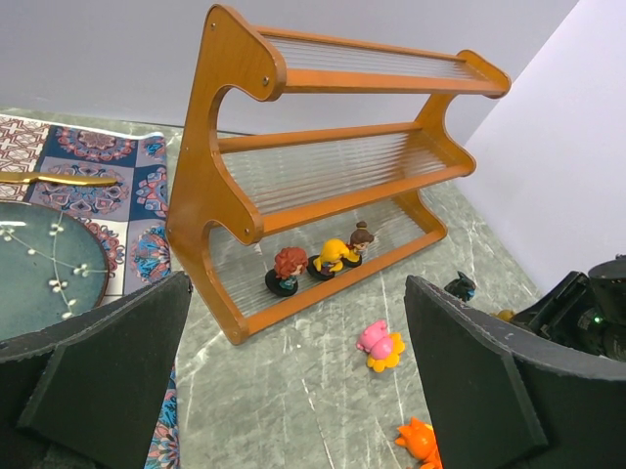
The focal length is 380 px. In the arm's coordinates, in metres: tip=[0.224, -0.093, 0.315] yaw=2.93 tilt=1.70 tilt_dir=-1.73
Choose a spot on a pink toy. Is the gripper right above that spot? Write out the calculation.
Pink toy: at (375, 341)
Where the gripper would land: below the picture
Error right in the picture ≈ 0.202 m
Error up in the picture ≈ 0.177 m
Picture right, in the arm's axes = (cos(yaw), sin(yaw)) = (cos(2.93), sin(2.93)) = (-0.978, 0.210)
Picture up, in the arm's axes = (-sin(yaw), cos(yaw)) = (-0.210, -0.978)
Move = error right × picture right + error up × picture up = 0.202 × (-0.978, 0.210) + 0.177 × (-0.210, -0.978) = (-0.235, -0.131) m
New position = tip + move = (0.224, -0.093) + (-0.235, -0.131) = (-0.011, -0.224) m
Distance to move = √((-0.235)² + (-0.131)²) = 0.269 m
Lined up (within 0.02 m)? 0.269 ≥ 0.02, so no
